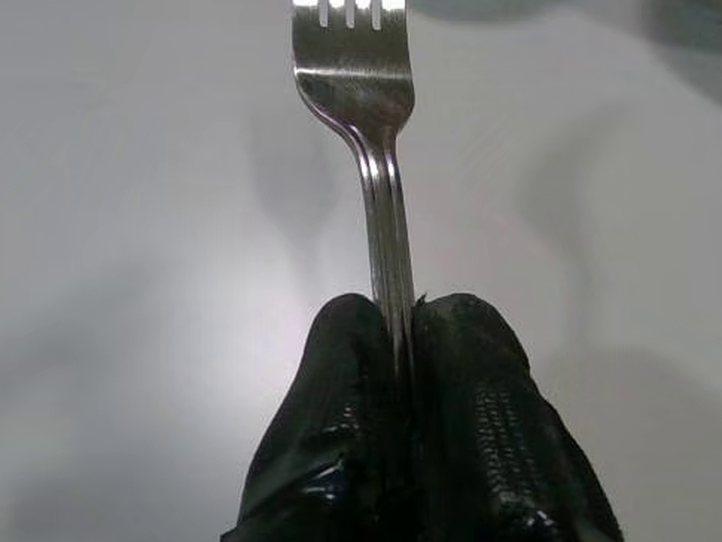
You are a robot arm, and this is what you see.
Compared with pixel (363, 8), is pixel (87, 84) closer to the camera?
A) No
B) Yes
A
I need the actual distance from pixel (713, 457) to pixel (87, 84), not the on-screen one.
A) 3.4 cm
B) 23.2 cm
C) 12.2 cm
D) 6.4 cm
B
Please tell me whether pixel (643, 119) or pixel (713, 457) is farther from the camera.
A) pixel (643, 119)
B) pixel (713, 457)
A
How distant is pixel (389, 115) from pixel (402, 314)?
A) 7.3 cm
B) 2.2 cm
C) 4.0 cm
C
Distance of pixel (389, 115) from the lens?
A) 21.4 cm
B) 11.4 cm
B
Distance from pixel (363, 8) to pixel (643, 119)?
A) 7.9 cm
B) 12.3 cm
B
